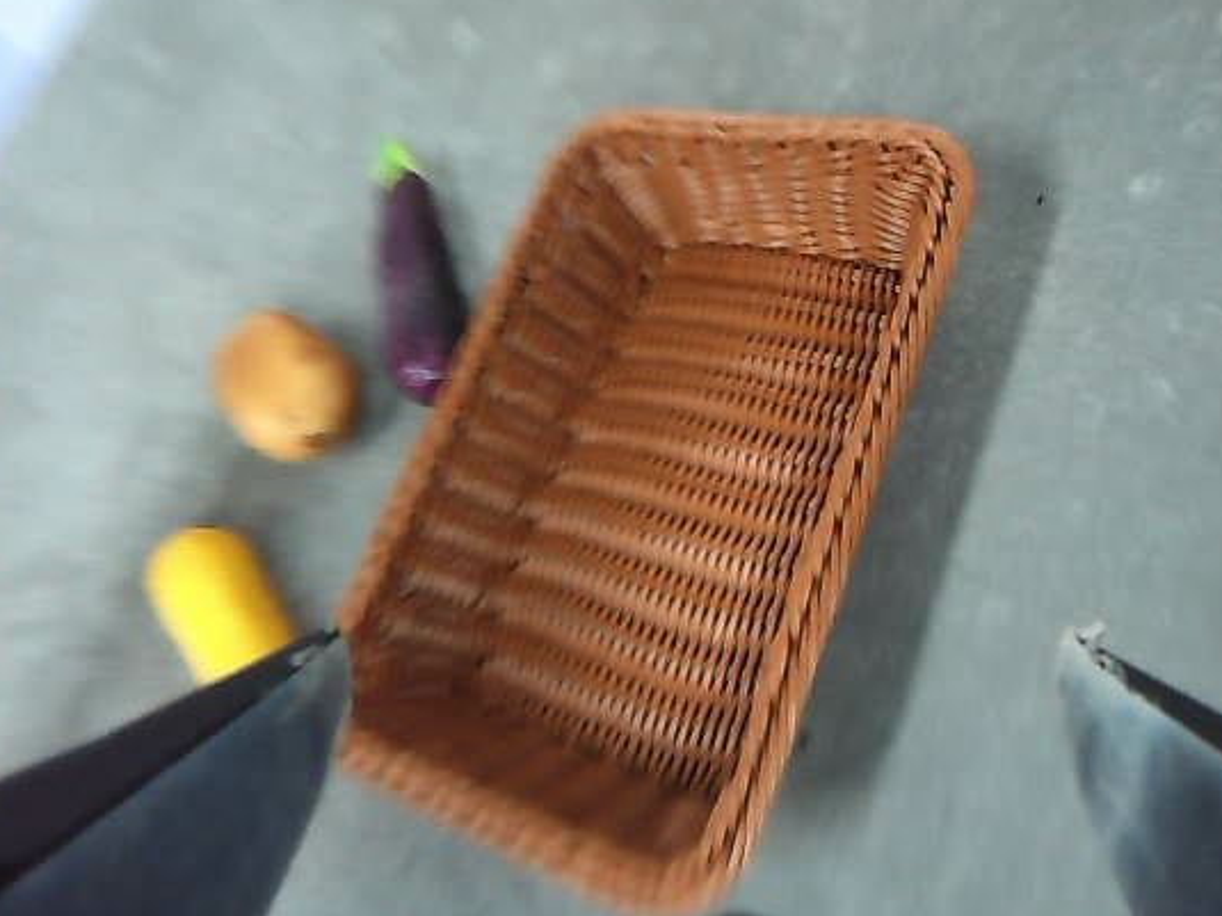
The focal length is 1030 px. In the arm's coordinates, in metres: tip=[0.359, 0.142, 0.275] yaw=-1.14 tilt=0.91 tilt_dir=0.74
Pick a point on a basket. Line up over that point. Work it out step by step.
Basket: at (588, 608)
Spot straight below the gripper: (997, 868)
Gap right in the image: about -0.149 m
Gap up in the image: about 0.099 m
Image right, in the arm's axes = (cos(yaw), sin(yaw)) = (cos(-1.14), sin(-1.14)) = (0.418, -0.909)
Image up, in the arm's axes = (-sin(yaw), cos(yaw)) = (0.909, 0.418)
Move = gap right * image right + gap up * image up = -0.149 * (0.418, -0.909) + 0.099 * (0.909, 0.418) = (0.028, 0.177) m
Target = tip + move = (0.359, 0.142) + (0.028, 0.177) = (0.387, 0.319) m
Distance to move = sqrt(0.028^2 + 0.177^2) = 0.179 m
Lined up before moving (within 0.02 m)? 0.179 >= 0.02, so no
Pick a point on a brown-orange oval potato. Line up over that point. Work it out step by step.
Brown-orange oval potato: at (284, 380)
Spot straight below the gripper: (997, 868)
Gap right in the image: about -0.303 m
Gap up in the image: about 0.221 m
Image right, in the arm's axes = (cos(yaw), sin(yaw)) = (cos(-1.14), sin(-1.14)) = (0.418, -0.909)
Image up, in the arm's axes = (-sin(yaw), cos(yaw)) = (0.909, 0.418)
Move = gap right * image right + gap up * image up = -0.303 * (0.418, -0.909) + 0.221 * (0.909, 0.418) = (0.074, 0.368) m
Target = tip + move = (0.359, 0.142) + (0.074, 0.368) = (0.433, 0.510) m
Distance to move = sqrt(0.074^2 + 0.368^2) = 0.375 m
Lined up before moving (within 0.02 m)? 0.375 >= 0.02, so no
